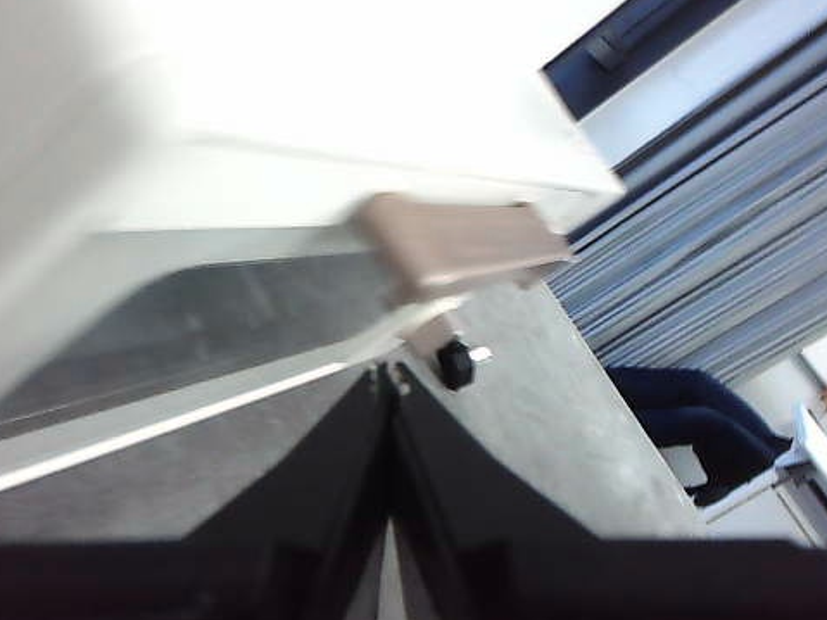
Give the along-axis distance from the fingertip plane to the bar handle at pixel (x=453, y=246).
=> about 10 centimetres
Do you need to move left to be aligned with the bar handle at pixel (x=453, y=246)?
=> nope
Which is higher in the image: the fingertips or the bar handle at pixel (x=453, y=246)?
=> the bar handle at pixel (x=453, y=246)
